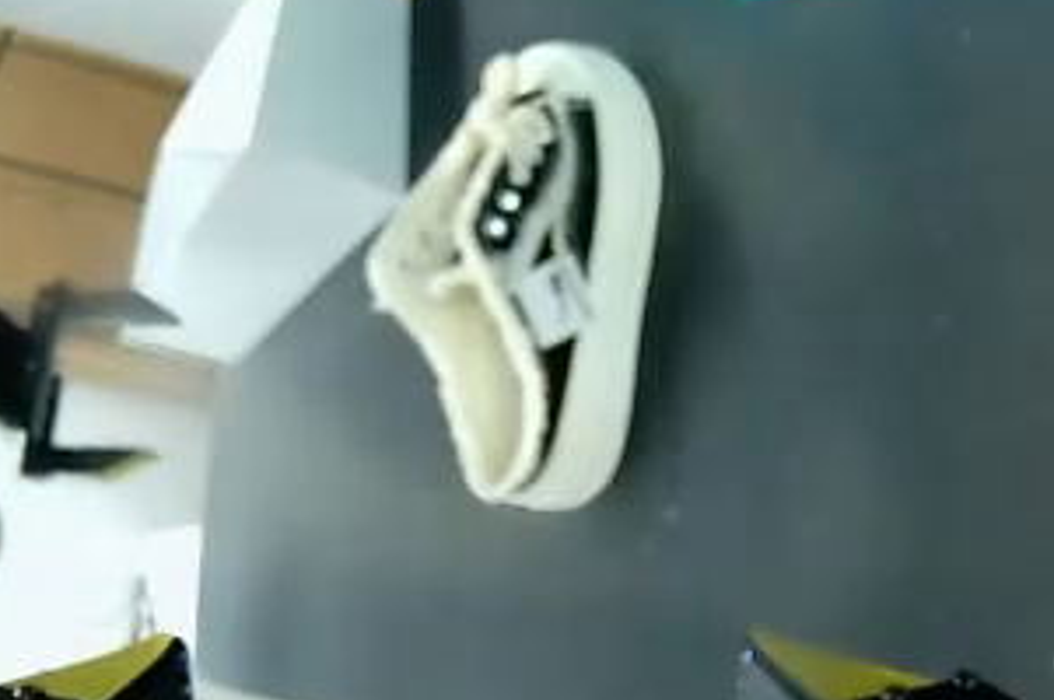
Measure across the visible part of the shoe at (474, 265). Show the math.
True size ≈ 14.2 cm
Edge pixels: (370, 250), (647, 290)
Apparent size = √((647 - 370)² + (290 - 250)²) = 280 px
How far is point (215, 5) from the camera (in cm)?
192.6
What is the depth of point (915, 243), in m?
0.245
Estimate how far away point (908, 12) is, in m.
0.256
